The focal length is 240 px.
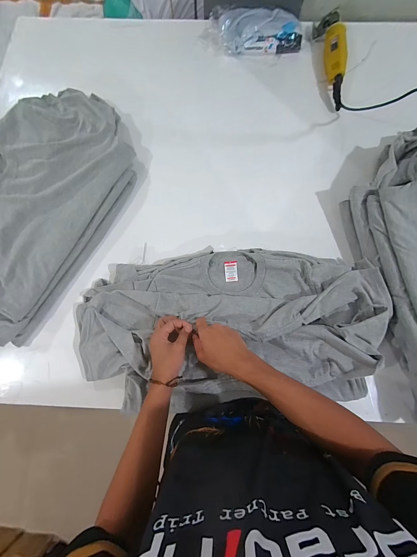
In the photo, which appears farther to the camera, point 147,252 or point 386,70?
point 386,70

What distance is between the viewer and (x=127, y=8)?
5.274 ft

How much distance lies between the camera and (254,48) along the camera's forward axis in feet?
2.54

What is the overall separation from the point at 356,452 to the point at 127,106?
0.99 m

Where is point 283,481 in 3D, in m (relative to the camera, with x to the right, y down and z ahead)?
(0.087, 0.237, 0.282)

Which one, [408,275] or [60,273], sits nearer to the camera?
[408,275]

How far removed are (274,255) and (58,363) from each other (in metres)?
0.58

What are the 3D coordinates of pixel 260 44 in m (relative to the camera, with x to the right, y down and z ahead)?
(0.166, -0.743, 0.769)

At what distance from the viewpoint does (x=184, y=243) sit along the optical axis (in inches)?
26.90

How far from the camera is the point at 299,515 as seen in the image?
9.48 inches

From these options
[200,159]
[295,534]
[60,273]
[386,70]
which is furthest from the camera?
[386,70]

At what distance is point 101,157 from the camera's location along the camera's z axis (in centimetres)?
62.3

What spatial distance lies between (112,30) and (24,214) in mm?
736

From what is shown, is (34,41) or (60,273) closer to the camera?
(60,273)

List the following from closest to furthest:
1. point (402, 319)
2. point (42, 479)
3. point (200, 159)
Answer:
point (402, 319), point (200, 159), point (42, 479)

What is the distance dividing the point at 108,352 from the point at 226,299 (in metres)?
0.29

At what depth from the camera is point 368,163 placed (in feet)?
2.23

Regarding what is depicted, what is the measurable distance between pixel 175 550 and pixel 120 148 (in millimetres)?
746

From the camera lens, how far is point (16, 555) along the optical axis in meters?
1.02

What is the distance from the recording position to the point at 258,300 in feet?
1.85

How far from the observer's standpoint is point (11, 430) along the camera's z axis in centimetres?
132.4

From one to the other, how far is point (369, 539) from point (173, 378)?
32.5cm

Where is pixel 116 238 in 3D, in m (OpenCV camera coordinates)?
(-0.244, -0.107, 0.641)
